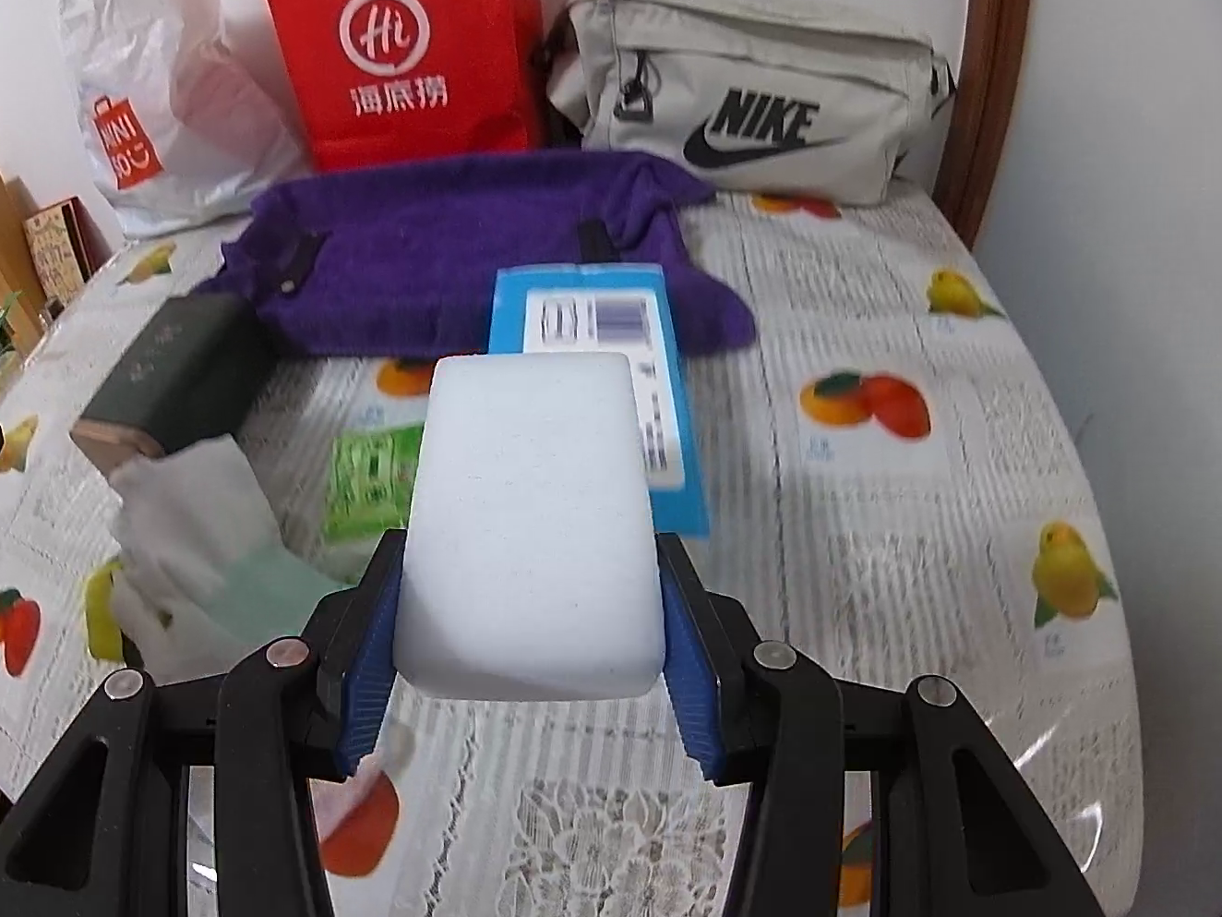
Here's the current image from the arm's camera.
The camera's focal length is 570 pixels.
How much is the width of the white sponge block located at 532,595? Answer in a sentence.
It's about 0.049 meters across.
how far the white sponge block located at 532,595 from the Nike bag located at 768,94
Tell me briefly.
0.447 meters
